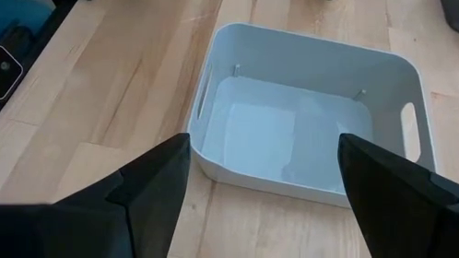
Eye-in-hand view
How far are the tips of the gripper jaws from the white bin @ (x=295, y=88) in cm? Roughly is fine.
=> 24
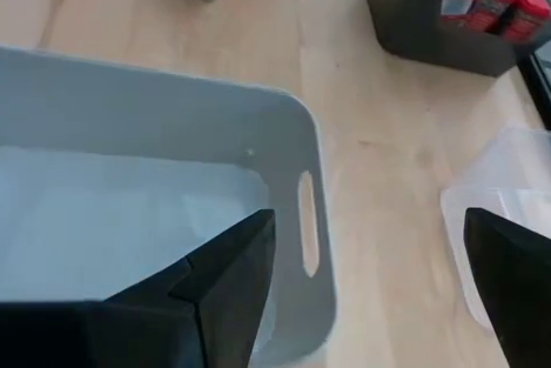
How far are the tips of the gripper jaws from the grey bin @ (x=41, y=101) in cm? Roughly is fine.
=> 19
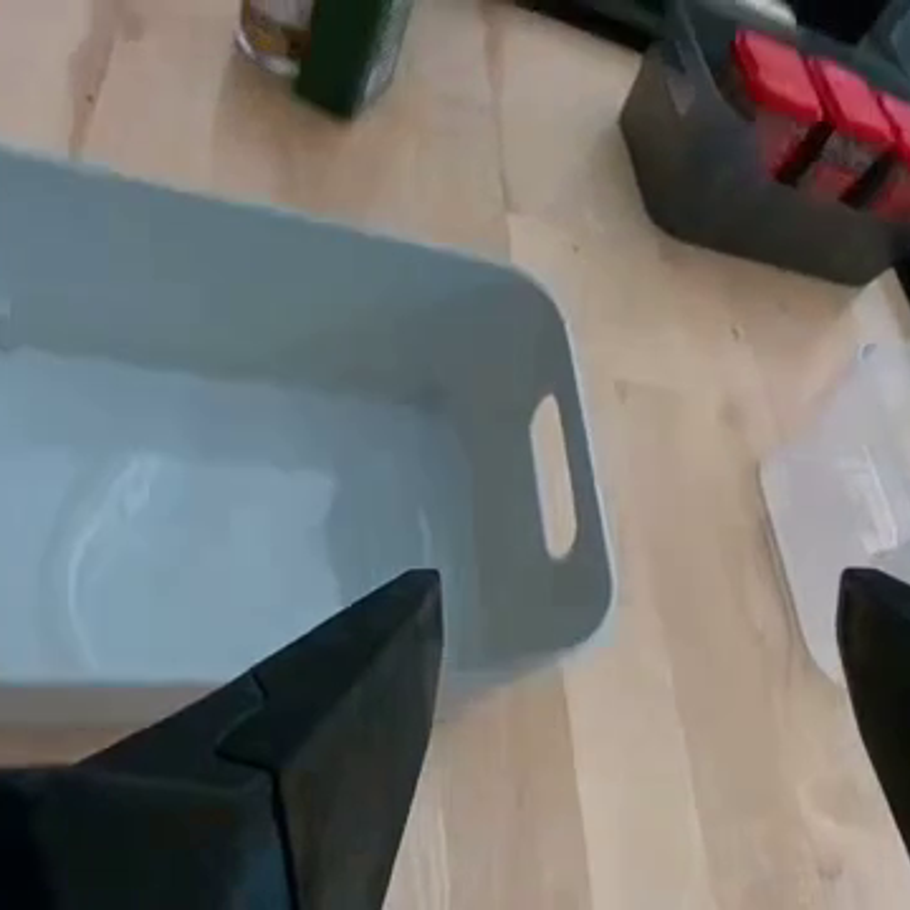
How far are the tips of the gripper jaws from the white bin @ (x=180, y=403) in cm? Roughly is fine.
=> 23
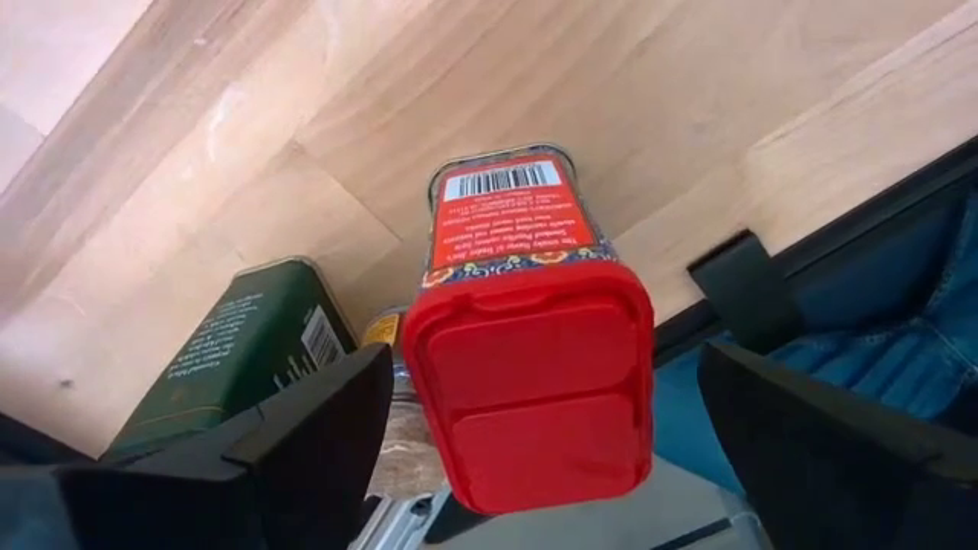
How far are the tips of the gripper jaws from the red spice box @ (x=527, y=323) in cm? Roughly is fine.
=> 2
